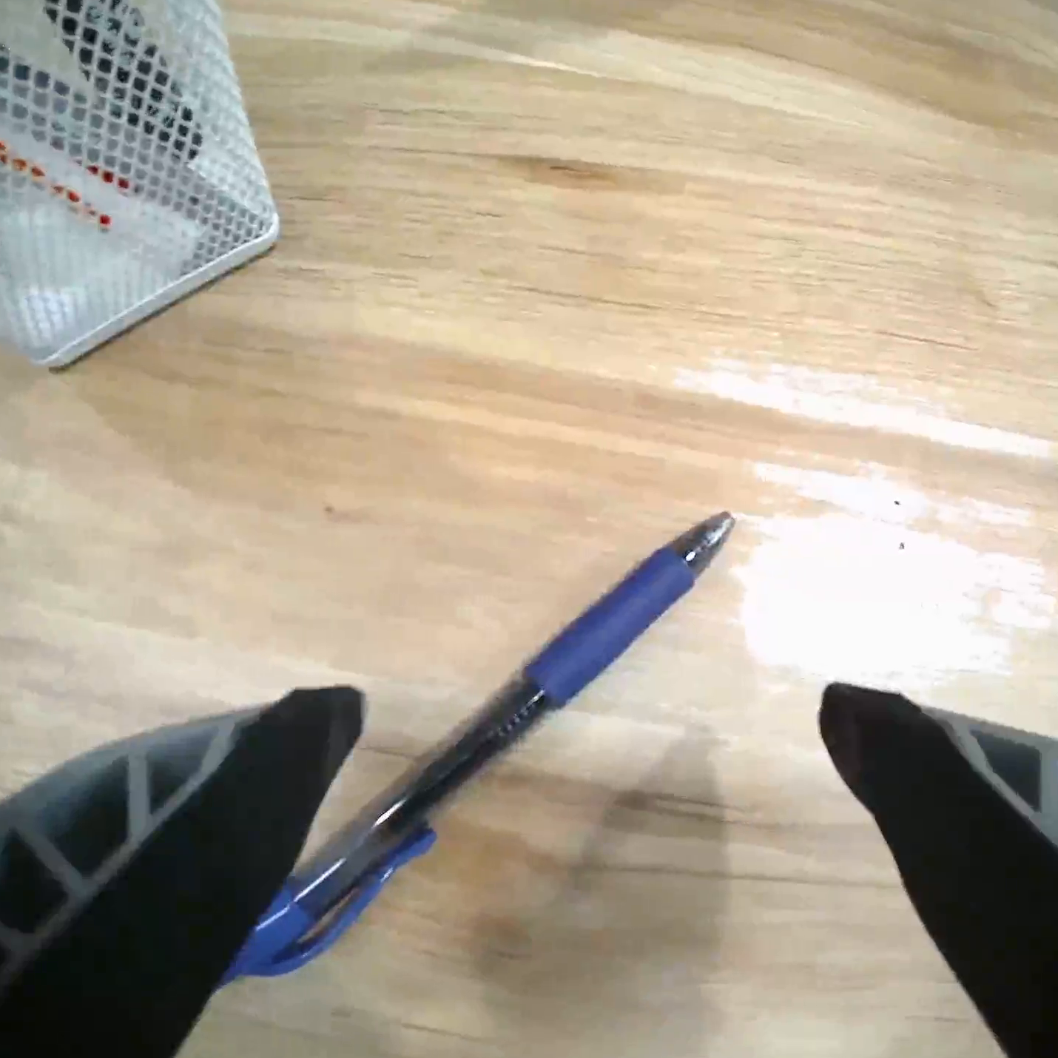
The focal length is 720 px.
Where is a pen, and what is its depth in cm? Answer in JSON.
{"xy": [526, 701], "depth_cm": 13.9}
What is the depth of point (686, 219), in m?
0.19
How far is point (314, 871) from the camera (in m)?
0.13
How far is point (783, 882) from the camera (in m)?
0.14
